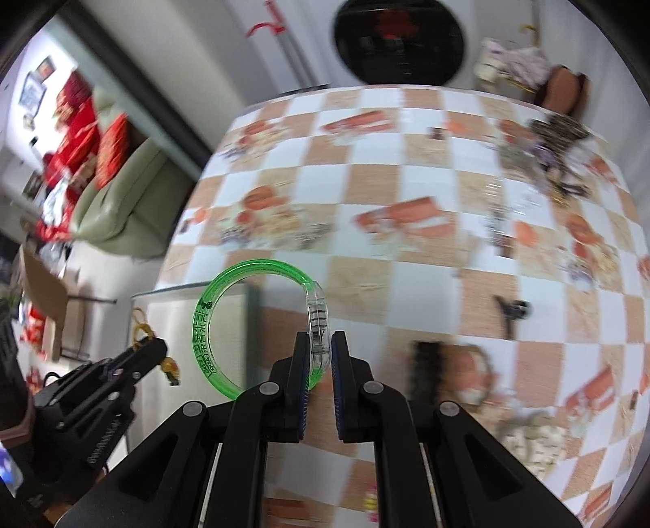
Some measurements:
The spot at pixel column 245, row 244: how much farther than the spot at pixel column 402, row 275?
70 millimeters.
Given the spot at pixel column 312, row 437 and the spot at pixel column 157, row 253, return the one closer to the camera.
The spot at pixel column 312, row 437.
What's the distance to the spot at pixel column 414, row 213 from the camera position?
246 millimeters.
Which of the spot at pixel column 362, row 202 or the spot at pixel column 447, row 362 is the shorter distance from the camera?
The spot at pixel column 447, row 362.
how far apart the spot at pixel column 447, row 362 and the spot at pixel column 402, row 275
93 millimeters.
